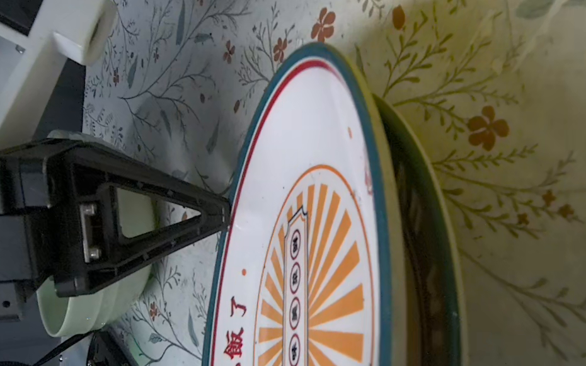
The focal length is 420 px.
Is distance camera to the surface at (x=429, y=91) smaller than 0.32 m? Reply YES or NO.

YES

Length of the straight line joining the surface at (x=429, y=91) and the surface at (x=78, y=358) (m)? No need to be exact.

My estimate is 0.57 m.

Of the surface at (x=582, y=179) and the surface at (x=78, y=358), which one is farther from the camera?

The farther one is the surface at (x=78, y=358).

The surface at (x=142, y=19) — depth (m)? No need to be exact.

Close to 0.42 m.

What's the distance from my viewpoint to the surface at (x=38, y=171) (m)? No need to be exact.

Roughly 0.19 m.

